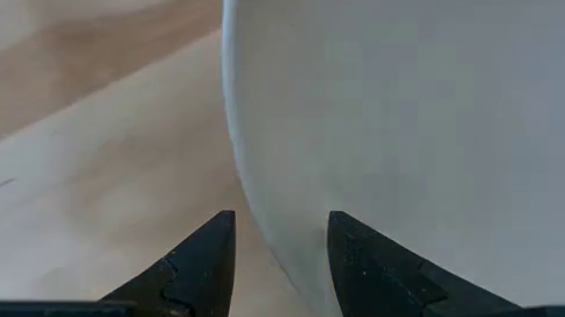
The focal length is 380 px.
**closer to camera: the spot at pixel (516,30) or the spot at pixel (407,301)? Tell me briefly.**
The spot at pixel (407,301) is in front.

**Quick check: how far is the spot at pixel (516,30) from the spot at pixel (407,301) in inches? Tell me briefly.**
3.9 in or so.

**Not the pixel distance, the real one: how far is the spot at pixel (497,265) from the spot at pixel (238,196) in inches? Tell me briefly.**
Straight line: 3.5 in.

**How distant is the spot at pixel (335,140) from the spot at pixel (434,74) in inches? Tell me briefly.**
I get 1.5 in.

**Are the camera and the spot at pixel (238,196) more than 3.2 in apart?**
yes

**How far does the camera sit from the spot at pixel (434,74) in inches? Tell me briefly.**
It's 4.7 in away.

**Camera-to-spot at pixel (335,140) range in inches? Tell me briefly.**
It's 4.6 in away.

**Could you check if the spot at pixel (497,265) is closer to the camera than 8 in?**
yes

